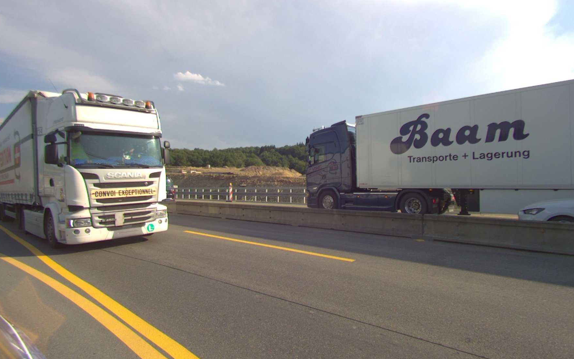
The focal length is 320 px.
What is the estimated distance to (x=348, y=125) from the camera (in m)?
13.8

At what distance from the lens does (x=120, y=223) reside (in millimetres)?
7752

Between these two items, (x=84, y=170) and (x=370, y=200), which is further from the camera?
(x=370, y=200)

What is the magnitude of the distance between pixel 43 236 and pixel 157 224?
118 inches

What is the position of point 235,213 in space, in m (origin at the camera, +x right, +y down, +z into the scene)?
(-2.01, 1.30, 12.74)

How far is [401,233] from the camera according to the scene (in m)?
8.16

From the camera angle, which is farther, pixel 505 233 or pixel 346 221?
pixel 346 221

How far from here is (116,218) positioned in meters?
7.68

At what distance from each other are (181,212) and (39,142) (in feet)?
25.3

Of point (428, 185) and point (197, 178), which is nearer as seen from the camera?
point (428, 185)

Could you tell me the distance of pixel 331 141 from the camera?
14.3m

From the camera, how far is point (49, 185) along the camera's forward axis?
25.1 ft

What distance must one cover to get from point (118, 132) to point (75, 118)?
3.13 ft

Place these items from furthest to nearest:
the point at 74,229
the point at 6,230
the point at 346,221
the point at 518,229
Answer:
the point at 6,230
the point at 346,221
the point at 74,229
the point at 518,229

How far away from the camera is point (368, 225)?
8.84 metres

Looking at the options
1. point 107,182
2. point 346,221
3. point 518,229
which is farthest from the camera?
point 346,221

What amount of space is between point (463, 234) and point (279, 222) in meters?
5.55

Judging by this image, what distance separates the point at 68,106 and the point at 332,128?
10.2m

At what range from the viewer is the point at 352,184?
1351 centimetres

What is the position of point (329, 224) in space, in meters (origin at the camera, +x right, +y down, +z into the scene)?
(1.26, 1.31, 9.70)

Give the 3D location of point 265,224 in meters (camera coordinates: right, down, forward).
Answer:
(-0.73, 1.53, 11.28)

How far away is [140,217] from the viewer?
809cm

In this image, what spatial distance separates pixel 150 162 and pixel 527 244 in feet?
28.9
